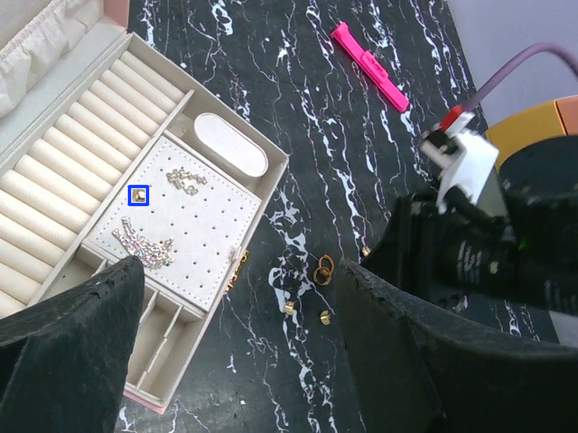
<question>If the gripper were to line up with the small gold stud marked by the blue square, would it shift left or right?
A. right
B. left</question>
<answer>B. left</answer>
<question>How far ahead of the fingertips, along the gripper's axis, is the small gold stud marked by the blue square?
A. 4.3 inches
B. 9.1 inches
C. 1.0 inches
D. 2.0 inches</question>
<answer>A. 4.3 inches</answer>
